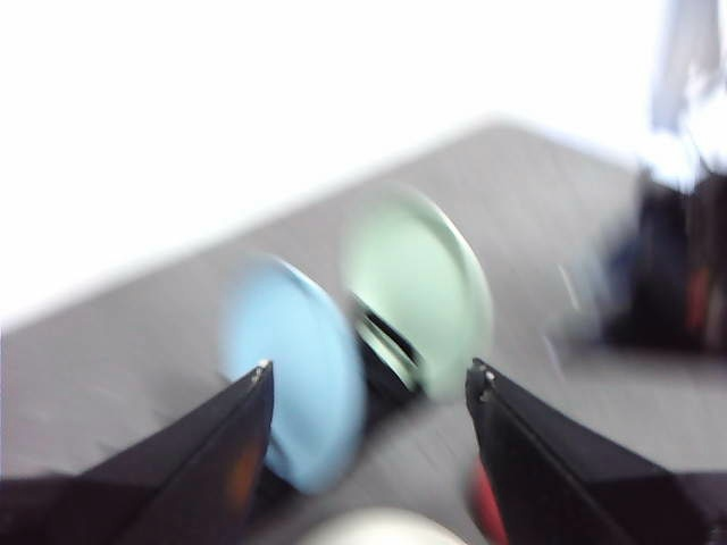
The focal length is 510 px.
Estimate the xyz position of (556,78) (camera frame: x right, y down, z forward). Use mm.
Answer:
(405, -429, 1143)

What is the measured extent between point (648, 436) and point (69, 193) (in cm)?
75.3

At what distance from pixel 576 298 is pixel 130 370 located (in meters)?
0.562

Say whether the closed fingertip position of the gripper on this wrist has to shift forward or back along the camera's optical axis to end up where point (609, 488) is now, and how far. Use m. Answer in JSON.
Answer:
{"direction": "back", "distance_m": 0.063}

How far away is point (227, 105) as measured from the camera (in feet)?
2.514

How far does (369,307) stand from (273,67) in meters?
0.418

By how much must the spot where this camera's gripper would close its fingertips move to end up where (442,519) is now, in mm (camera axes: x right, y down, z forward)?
(63, 195, 333)

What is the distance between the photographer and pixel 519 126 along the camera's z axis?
994 mm

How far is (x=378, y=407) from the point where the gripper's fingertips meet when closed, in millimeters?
421

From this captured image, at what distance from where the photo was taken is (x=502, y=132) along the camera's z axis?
0.986 metres

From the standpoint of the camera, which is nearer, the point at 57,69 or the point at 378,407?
the point at 378,407

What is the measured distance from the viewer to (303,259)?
2.506 feet

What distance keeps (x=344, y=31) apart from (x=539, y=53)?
1.598ft

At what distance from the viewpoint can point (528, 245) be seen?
28.97 inches

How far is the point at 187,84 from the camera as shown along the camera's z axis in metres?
0.718

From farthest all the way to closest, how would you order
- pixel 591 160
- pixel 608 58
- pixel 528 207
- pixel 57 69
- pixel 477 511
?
pixel 608 58 → pixel 591 160 → pixel 528 207 → pixel 57 69 → pixel 477 511

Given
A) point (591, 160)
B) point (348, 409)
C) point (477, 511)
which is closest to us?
point (348, 409)

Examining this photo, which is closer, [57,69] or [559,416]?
[559,416]

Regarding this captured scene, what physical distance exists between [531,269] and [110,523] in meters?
0.683

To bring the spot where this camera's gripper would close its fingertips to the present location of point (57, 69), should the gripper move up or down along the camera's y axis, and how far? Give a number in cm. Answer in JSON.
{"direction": "up", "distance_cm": 27.2}

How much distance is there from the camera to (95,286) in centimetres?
76.6

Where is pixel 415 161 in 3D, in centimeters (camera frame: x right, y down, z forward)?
(7.8, -20.3, 93.9)

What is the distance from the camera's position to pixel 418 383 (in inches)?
21.35

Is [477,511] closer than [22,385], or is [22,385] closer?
[477,511]

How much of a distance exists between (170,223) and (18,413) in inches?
13.14

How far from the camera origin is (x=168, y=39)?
676mm

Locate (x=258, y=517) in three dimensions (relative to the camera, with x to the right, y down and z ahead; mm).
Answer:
(-104, 225, 477)
